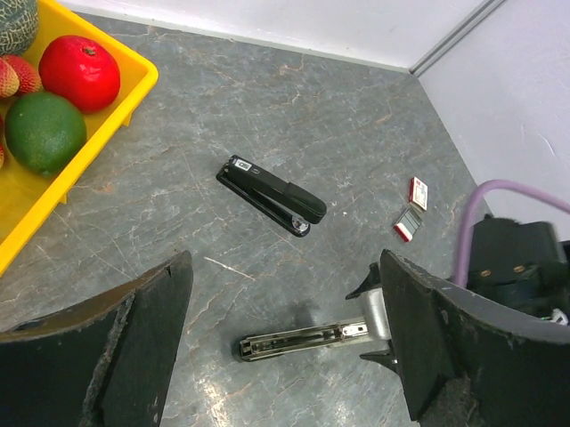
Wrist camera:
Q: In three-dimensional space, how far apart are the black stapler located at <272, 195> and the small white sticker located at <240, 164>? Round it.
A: 0.06 m
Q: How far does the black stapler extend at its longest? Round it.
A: 0.14 m
